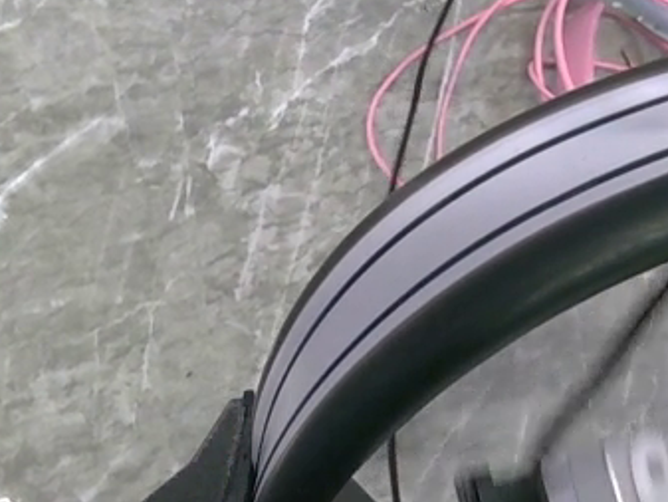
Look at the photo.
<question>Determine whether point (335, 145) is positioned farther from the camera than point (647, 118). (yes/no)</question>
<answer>yes</answer>
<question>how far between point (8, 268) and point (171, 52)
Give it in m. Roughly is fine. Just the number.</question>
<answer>0.16</answer>
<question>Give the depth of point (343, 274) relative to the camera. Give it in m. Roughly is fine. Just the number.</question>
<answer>0.10</answer>
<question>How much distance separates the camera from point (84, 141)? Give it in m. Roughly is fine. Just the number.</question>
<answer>0.46</answer>
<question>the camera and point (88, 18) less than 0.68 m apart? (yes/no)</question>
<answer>yes</answer>
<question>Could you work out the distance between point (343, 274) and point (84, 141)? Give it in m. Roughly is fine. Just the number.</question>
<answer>0.39</answer>
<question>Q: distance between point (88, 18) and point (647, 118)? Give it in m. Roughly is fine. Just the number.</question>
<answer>0.44</answer>
